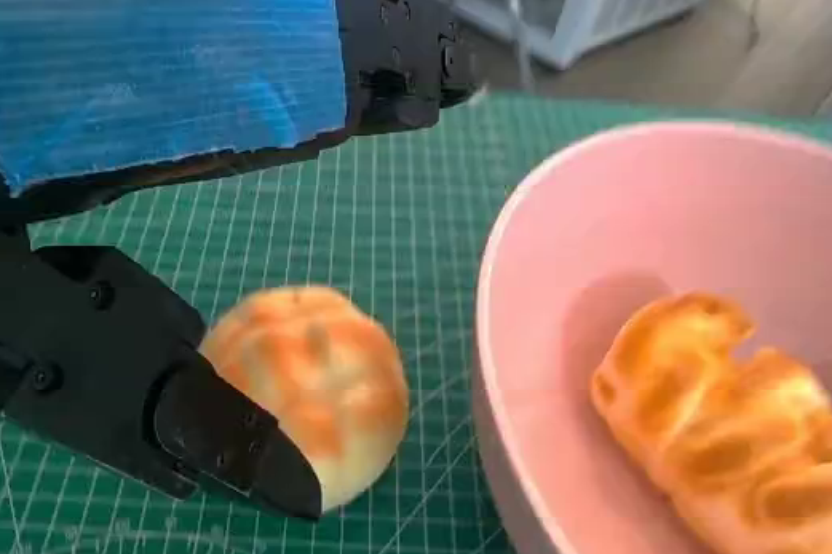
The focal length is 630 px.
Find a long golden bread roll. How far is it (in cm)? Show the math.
Pixel: (716, 414)
Opposite edges: (685, 523), (826, 394)
Size in pixels = √((826 − 685)² + (523 − 394)²) = 191 px
Actual size ≈ 6.0 cm
Depth = focal length × actual size / size in pixels = 630 × 6.0 / 191 = 19.8 cm
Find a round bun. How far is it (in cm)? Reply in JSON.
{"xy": [315, 390], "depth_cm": 19.4}
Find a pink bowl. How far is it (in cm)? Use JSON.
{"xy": [673, 235], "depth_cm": 23.8}
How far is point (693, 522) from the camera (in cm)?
19.9
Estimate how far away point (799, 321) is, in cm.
23.5
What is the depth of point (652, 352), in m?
0.210
